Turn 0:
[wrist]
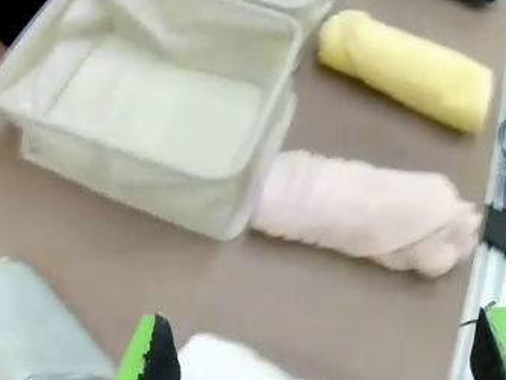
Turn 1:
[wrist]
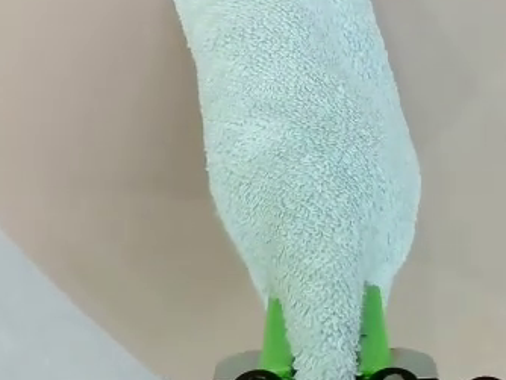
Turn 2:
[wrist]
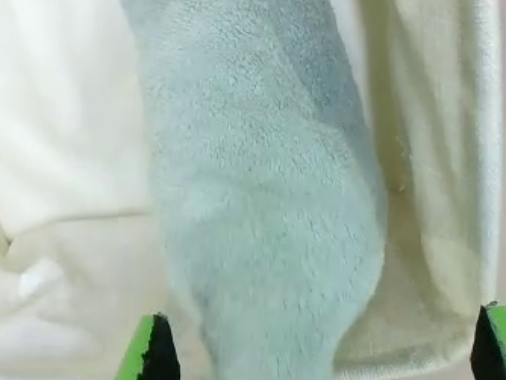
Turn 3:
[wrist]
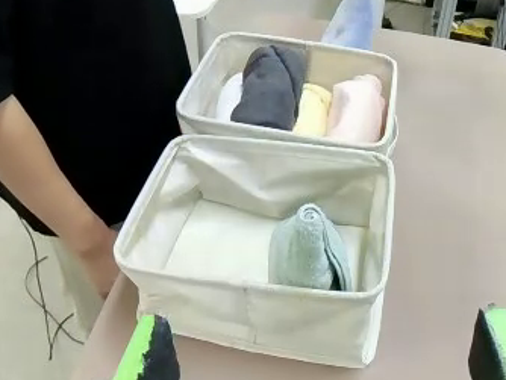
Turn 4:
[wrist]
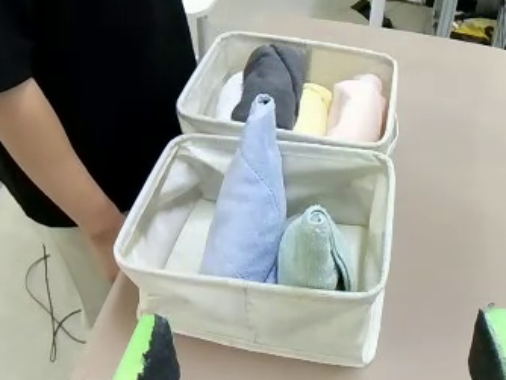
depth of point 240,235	58cm.
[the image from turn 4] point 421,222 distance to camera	74cm.
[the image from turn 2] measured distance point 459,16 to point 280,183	7cm.
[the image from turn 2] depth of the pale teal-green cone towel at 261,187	16cm.
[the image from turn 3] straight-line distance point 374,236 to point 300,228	14cm.
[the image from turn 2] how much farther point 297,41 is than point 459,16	5cm.
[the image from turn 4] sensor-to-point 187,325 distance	60cm.
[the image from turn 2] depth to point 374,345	21cm.
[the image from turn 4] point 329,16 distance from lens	309cm.
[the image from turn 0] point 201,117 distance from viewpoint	65cm.
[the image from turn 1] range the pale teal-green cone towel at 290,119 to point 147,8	16cm.
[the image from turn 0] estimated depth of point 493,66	75cm.
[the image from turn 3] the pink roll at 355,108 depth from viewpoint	76cm.
